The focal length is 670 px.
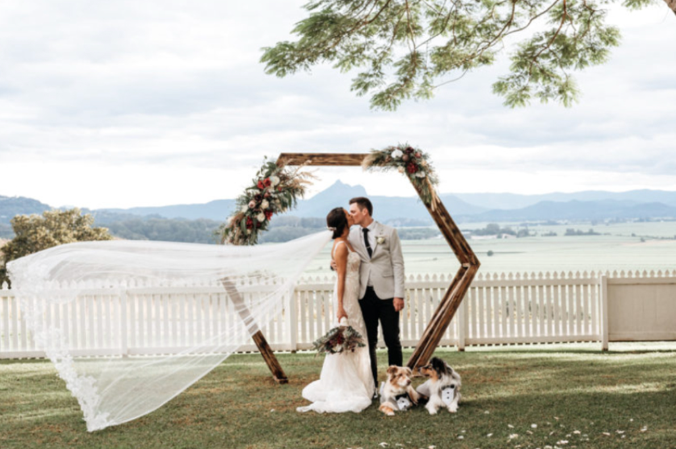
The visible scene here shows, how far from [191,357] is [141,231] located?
1356 inches

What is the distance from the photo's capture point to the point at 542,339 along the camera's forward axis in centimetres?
1077

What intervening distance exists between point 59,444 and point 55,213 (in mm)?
18457

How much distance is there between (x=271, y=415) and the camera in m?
6.50

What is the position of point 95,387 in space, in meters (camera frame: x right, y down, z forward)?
(-2.12, 1.43, 5.83)

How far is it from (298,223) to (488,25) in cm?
2660

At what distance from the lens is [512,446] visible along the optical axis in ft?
17.3

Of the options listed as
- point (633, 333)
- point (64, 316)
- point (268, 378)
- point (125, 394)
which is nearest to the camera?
point (125, 394)

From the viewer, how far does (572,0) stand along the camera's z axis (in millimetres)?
11180

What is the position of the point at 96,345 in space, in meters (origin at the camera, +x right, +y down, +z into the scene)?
(-3.62, 1.81, 9.99)

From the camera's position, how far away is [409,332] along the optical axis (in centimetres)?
1064

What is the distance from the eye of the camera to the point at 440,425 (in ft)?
19.5

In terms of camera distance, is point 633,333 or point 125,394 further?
point 633,333

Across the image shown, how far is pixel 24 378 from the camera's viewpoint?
887cm

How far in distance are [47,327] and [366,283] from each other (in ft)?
10.2

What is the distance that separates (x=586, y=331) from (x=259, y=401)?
608 cm

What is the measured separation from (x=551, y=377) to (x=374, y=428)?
10.5ft

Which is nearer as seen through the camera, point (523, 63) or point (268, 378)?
point (268, 378)

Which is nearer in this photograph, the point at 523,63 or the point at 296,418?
the point at 296,418

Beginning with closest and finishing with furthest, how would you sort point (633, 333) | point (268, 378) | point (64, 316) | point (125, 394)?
1. point (125, 394)
2. point (64, 316)
3. point (268, 378)
4. point (633, 333)

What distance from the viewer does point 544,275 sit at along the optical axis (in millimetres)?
10727

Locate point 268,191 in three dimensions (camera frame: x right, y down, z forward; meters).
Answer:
(-0.82, -0.39, 7.88)

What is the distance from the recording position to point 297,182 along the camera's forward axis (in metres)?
8.02
